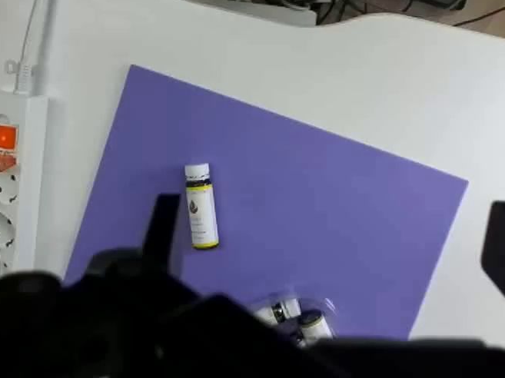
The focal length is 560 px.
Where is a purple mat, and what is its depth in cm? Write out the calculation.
Pixel: (320, 181)
Edges: (97, 171), (432, 274)
Apparent size = √((432 - 97)² + (274 - 171)²) = 350 px
Actual size ≈ 32.8 cm
Distance from the camera = focal length × actual size / apparent size = 560 × 32.8 / 350 = 52.5 cm
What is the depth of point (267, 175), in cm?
52.5
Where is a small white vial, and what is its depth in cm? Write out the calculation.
Pixel: (203, 208)
Edges: (196, 165), (205, 249)
Apparent size = √((205 - 196)² + (249 - 165)²) = 84 px
Actual size ≈ 7.7 cm
Distance from the camera = focal length × actual size / apparent size = 560 × 7.7 / 84 = 51.3 cm
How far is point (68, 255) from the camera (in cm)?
55.3
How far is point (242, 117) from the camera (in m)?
0.520
